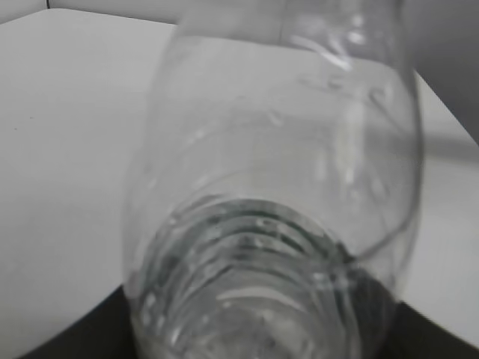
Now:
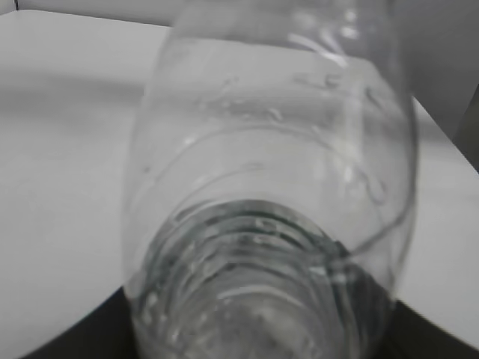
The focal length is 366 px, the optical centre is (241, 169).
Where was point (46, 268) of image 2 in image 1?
[70, 263]
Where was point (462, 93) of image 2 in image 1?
out of view
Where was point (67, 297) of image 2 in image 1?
[91, 293]
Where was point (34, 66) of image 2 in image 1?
[63, 64]
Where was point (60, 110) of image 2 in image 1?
[87, 108]
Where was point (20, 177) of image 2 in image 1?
[48, 173]
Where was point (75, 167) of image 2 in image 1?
[100, 165]
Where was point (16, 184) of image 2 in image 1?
[43, 179]
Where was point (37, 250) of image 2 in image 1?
[62, 246]
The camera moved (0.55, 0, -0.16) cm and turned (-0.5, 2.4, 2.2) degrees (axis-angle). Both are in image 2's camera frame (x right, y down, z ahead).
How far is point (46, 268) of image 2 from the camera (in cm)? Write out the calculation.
Match in image 1: (70, 263)
Lens distortion: small
With the camera's turn undone = (70, 263) rotated by (0.5, -2.4, -2.2) degrees = (55, 268)
Shift in x = 55 - 46 = 9 px, too small to triangulate
Depth ≈ 18.6 cm
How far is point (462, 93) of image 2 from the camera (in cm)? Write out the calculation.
Match in image 1: out of view, so can't triangulate
Depth ≈ 50.8 cm
